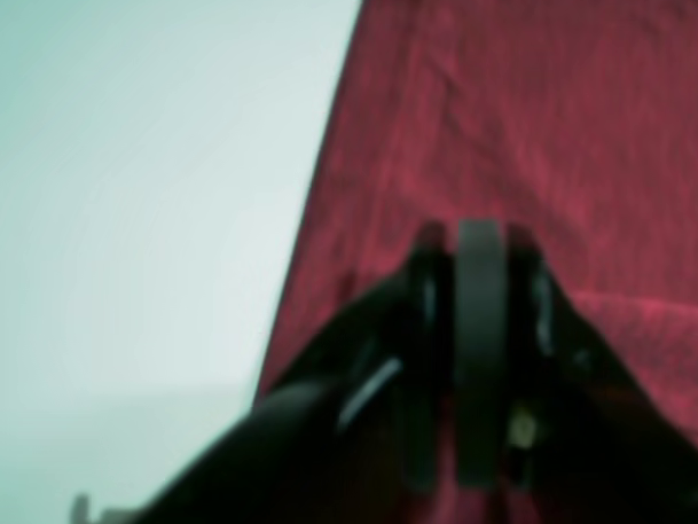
Pixel x=89, y=417 sits 187 mm from the camera.
Pixel x=65, y=70 sits 245 mm from the camera.
Pixel x=297, y=249 sits 194 mm from the camera.
Pixel x=467, y=415 sits 96 mm from the camera.
Pixel x=355, y=252 sits 189 mm from the camera.
